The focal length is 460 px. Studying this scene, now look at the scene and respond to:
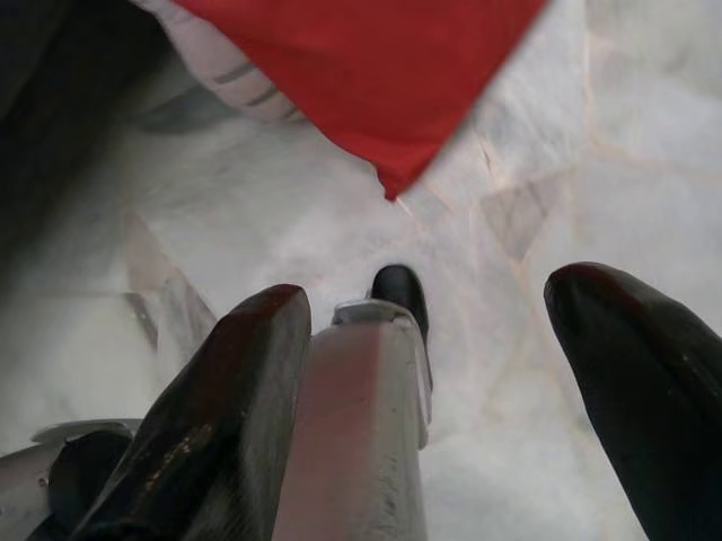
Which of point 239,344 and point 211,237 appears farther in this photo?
point 211,237

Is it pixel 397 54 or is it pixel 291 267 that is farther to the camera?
pixel 291 267

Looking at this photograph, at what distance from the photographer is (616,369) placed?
76 millimetres

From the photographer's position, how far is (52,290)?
2.611ft

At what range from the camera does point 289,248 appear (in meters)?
0.65

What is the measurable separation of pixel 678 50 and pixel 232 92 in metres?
0.56

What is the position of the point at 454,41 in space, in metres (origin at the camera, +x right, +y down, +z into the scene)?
(0.099, -0.240, 0.477)

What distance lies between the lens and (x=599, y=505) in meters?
0.62

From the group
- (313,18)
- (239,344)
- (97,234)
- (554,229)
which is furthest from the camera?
(97,234)

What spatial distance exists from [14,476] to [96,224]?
52.9 centimetres

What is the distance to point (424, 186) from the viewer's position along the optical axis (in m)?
0.62

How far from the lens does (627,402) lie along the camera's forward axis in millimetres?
74

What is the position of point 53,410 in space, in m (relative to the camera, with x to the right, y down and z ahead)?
(-0.554, 0.263, 0.798)

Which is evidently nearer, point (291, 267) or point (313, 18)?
point (313, 18)

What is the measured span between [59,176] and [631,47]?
0.90 meters

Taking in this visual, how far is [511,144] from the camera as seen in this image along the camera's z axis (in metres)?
0.61

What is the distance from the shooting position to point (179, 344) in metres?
0.70

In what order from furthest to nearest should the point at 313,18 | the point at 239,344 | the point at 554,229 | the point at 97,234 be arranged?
the point at 97,234 > the point at 554,229 > the point at 313,18 > the point at 239,344

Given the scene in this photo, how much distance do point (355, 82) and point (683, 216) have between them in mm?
466

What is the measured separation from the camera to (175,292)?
697 millimetres

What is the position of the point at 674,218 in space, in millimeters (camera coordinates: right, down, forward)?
(414, -62, 588)

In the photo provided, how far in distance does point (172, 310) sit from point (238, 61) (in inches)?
15.77

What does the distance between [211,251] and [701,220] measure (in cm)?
68.3
